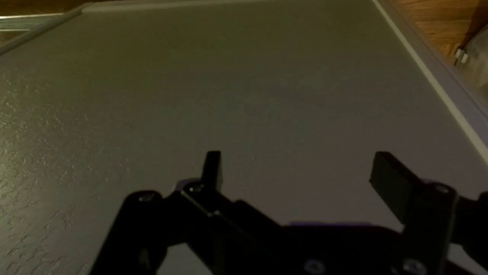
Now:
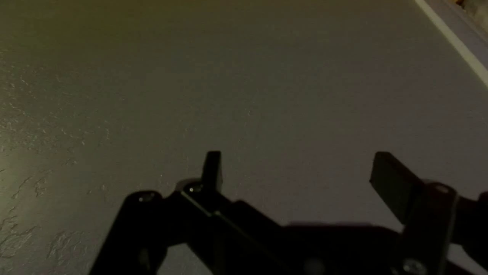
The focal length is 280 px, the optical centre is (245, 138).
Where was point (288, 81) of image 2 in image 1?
[289, 129]
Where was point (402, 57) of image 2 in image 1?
[394, 110]
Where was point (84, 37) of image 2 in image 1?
[111, 80]
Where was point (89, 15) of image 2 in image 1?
[115, 59]
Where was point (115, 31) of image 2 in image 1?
[138, 75]
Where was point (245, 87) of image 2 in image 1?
[251, 133]
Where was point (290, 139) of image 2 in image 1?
[288, 185]
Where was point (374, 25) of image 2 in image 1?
[371, 77]
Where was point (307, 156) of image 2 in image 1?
[302, 202]
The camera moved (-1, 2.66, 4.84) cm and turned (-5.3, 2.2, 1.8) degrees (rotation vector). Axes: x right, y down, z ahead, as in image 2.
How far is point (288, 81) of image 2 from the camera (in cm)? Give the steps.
Match in image 1: (289, 129)
Lens distortion: small
Without the rotation = (289, 129) rotated by (5.3, -2.2, -1.8) degrees = (278, 102)
Shift in y = 102 - 81 = 21 px
Pixels from centre = 102 - 138 = -36 px
Depth = (focal length × move down - pixels from centre × move ahead) / shift = (280 × 2.66 - (-36) × 4.84) / 21 = (744.8 - (-174.24)) / 21 = 919.04 / 21 = 43.8 cm
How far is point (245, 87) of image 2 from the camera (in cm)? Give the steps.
Match in image 1: (251, 133)
Lens distortion: small
Without the rotation = (251, 133) rotated by (5.3, -2.2, -1.8) degrees = (240, 107)
Shift in y = 107 - 87 = 20 px
Pixels from centre = 107 - 138 = -31 px
Depth = (focal length × move down - pixels from centre × move ahead) / shift = (280 × 2.66 - (-31) × 4.84) / 20 = (744.8 - (-150.04)) / 20 = 894.84 / 20 = 44.7 cm
